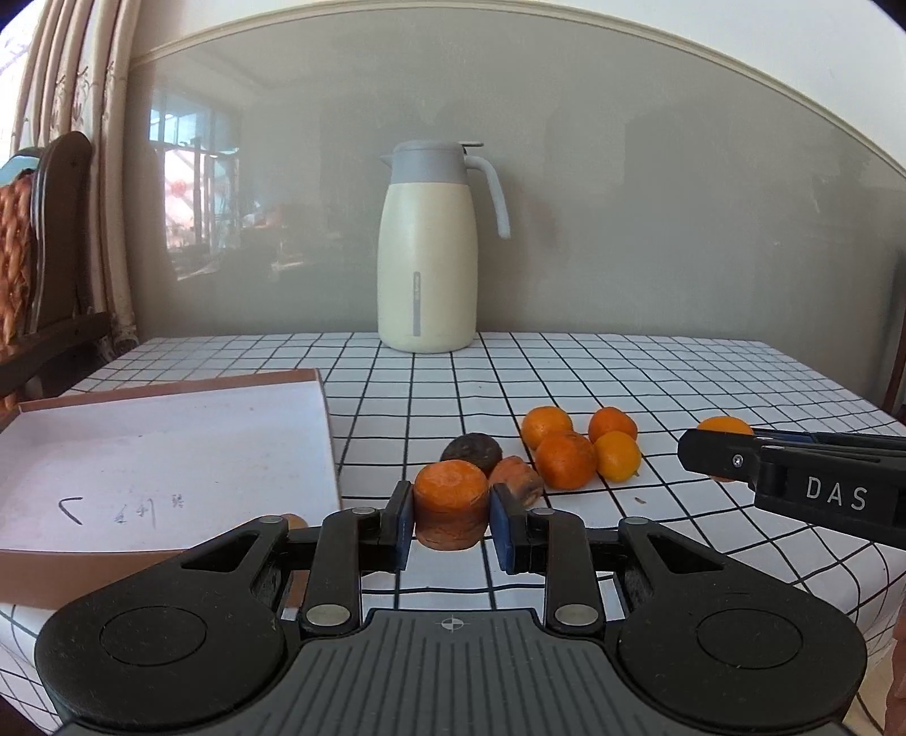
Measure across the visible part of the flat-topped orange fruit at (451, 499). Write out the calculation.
Real span ~ 3.2 cm
Opposite edges: (451, 460), (451, 551)
Span in the image = 551 - 460 = 91 px
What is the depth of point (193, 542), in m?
0.205
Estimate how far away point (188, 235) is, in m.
0.575
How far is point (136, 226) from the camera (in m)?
0.555
